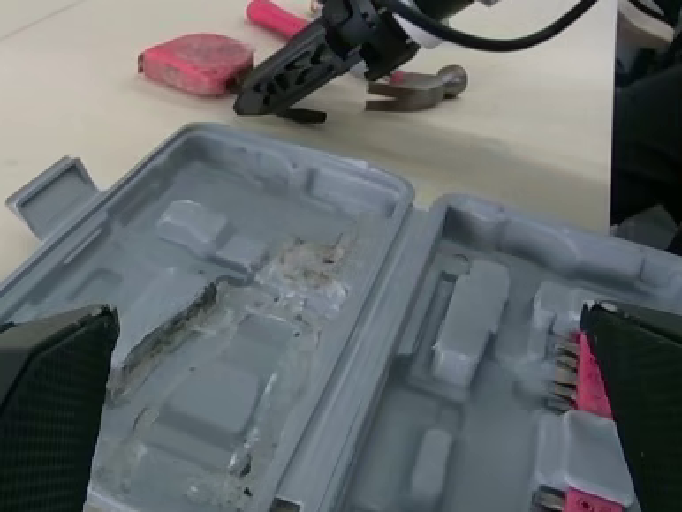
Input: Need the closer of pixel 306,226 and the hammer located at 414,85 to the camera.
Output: pixel 306,226
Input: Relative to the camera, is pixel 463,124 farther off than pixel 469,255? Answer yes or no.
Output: yes
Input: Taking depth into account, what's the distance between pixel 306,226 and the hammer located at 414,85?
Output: approx. 165 millimetres
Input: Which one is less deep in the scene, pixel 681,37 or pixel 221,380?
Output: pixel 221,380
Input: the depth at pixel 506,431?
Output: approx. 231 millimetres
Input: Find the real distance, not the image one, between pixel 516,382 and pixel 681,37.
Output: approx. 962 millimetres
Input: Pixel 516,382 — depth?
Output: approx. 250 millimetres
